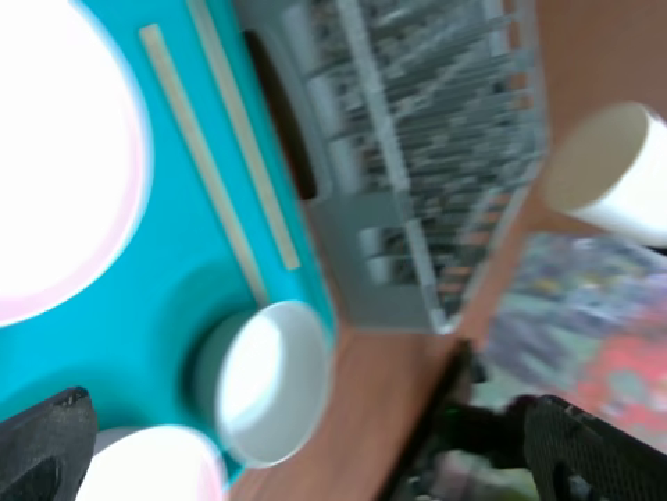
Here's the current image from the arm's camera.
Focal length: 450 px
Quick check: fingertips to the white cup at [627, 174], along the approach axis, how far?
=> Approximately 19.0 cm
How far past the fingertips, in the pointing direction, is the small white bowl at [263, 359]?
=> Approximately 23.3 cm
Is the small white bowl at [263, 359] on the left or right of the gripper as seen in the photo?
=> Left
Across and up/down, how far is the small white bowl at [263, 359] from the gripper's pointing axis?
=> 4.2 cm to the left, 17.8 cm down
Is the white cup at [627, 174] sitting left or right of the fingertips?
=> Right
